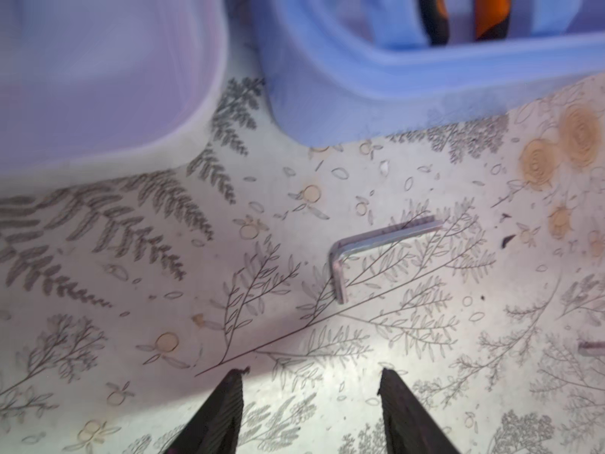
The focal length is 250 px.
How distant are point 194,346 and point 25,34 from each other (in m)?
0.13

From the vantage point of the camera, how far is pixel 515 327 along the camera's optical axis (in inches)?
5.86

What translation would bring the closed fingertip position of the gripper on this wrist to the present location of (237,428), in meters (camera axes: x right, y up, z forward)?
(-0.025, -0.009, -0.007)

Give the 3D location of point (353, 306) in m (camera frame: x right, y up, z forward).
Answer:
(0.026, -0.038, 0.127)

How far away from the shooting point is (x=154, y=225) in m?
0.11

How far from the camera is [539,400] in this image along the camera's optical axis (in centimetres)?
15.3

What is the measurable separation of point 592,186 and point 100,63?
28.2cm

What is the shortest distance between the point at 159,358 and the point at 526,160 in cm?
22.3

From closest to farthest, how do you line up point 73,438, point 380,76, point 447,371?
point 380,76 → point 73,438 → point 447,371

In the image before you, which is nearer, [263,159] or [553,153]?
[263,159]

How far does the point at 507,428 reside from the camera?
0.483ft

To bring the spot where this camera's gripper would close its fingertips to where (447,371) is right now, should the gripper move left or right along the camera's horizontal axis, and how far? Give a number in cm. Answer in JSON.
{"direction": "right", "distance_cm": 8.0}

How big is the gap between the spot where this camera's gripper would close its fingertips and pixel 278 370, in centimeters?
3.3

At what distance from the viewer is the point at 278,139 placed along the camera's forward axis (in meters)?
0.12

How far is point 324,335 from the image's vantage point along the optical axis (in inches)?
4.89

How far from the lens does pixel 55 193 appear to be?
103 mm

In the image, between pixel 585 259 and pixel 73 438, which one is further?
pixel 585 259

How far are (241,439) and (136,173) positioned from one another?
0.12 m

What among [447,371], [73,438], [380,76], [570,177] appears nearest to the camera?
[380,76]

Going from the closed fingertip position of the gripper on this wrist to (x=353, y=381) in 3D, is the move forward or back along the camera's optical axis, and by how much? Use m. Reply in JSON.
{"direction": "forward", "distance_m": 0.035}

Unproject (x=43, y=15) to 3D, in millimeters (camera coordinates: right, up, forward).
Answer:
(-96, 73, 102)

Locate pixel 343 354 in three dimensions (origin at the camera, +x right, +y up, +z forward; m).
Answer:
(0.021, -0.061, 0.126)

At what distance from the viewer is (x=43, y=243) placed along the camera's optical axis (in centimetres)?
10.2

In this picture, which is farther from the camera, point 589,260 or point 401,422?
point 589,260

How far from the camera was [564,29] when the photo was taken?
0.07 metres

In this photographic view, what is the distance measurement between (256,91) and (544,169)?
17.9 centimetres

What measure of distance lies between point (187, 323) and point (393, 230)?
0.351 feet
